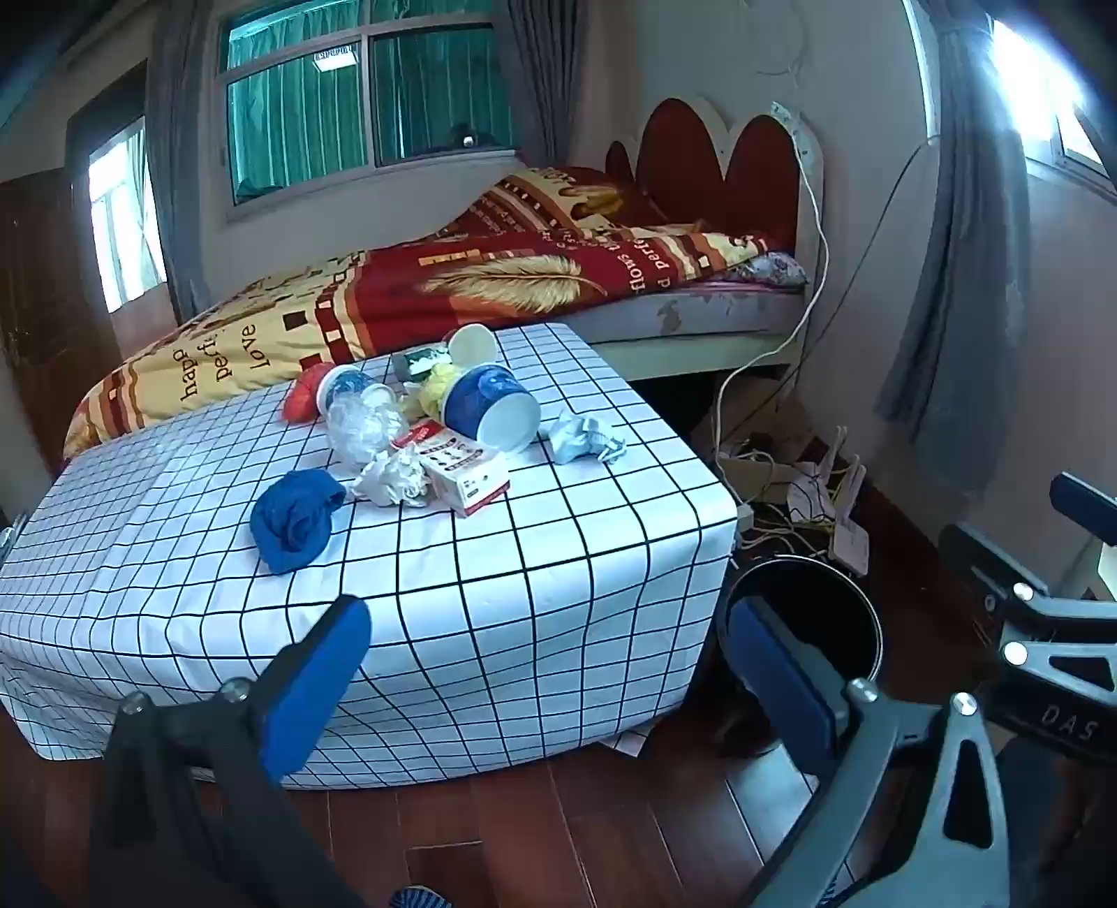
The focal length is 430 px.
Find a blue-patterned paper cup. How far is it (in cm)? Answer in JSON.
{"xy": [486, 405], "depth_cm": 35.3}
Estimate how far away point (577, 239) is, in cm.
106.2
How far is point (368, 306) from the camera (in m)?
0.681
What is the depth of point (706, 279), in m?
0.828
